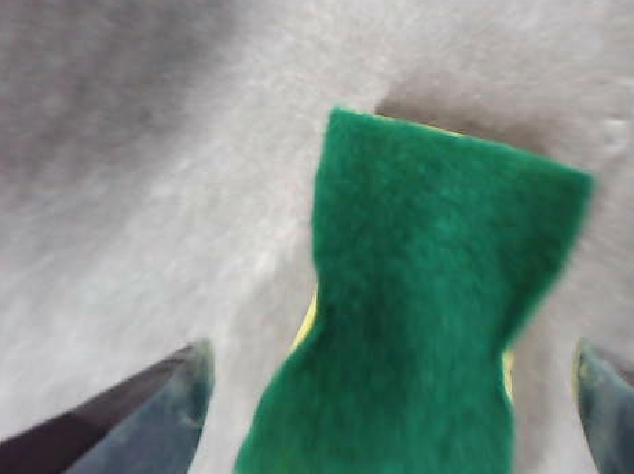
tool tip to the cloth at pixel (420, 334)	17 mm
